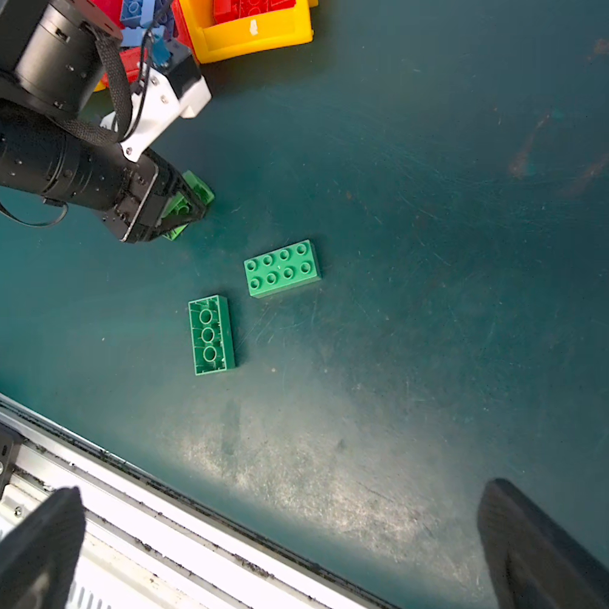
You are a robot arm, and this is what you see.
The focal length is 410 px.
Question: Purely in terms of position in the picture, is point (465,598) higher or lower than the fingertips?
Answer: In the picture, point (465,598) appears lower than the fingertips.

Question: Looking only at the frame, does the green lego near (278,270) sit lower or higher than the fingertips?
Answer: In the frame, the green lego near (278,270) appears higher than the fingertips.

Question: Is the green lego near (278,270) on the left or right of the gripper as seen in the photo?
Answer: I'd say right.

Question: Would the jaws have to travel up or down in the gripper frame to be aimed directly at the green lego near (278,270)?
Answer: It's down.

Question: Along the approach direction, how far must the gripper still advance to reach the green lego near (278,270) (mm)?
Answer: 263 mm in the pointing direction.

